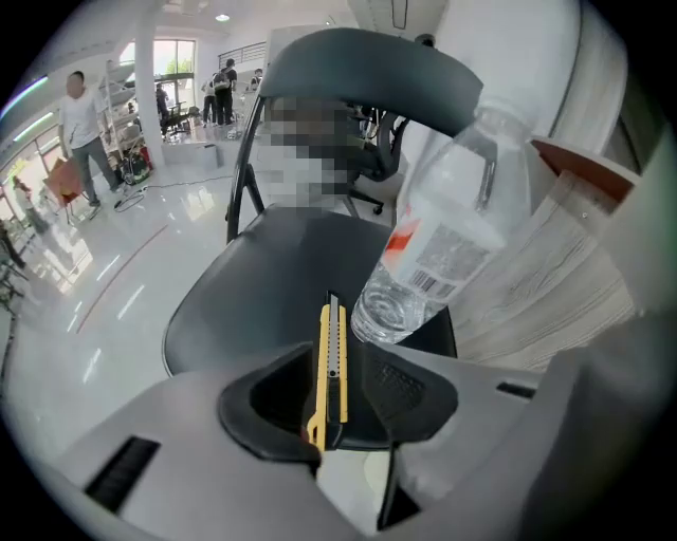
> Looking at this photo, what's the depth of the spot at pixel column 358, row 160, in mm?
709 mm.
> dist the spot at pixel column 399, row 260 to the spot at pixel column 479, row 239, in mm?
47 mm.
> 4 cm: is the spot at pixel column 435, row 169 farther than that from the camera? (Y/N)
Y.
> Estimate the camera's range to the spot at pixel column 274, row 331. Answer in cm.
17 cm.
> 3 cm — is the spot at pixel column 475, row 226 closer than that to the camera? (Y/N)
N.
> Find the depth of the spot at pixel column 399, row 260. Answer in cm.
10 cm.
